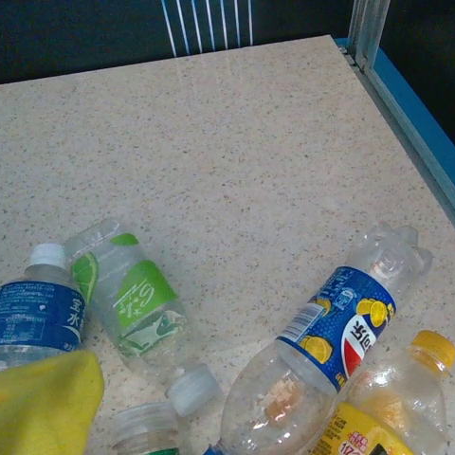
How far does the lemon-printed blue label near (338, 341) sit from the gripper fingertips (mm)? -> roughly 165 mm
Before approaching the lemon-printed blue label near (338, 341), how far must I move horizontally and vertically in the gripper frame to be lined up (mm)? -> right 39 mm, then down 104 mm
